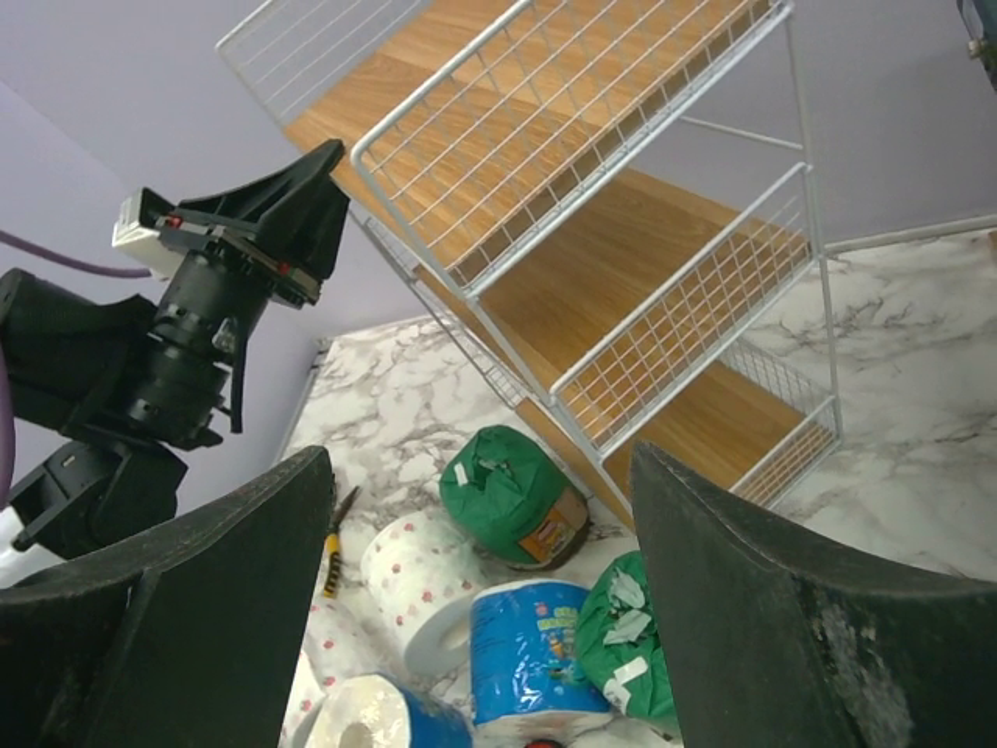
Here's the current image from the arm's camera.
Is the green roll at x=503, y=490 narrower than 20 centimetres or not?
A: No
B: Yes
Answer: B: Yes
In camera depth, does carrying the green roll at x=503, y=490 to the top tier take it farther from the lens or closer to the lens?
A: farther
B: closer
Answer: B: closer
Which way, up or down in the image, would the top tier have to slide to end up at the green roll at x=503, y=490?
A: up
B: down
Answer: B: down
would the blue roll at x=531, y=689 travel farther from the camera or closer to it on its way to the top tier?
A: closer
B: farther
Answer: A: closer
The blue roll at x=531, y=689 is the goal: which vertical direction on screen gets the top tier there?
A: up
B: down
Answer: B: down
